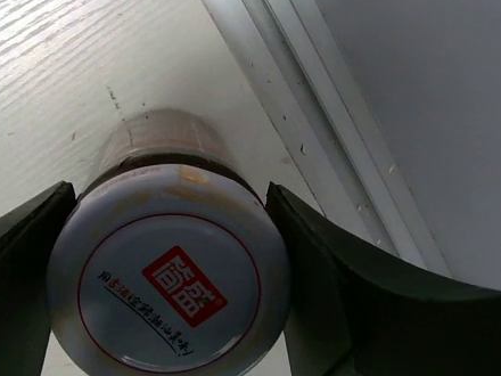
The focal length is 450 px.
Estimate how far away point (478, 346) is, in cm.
4.5
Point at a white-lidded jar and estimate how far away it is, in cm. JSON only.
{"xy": [169, 272], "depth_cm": 10.3}
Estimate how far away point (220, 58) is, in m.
0.188
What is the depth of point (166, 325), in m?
0.106
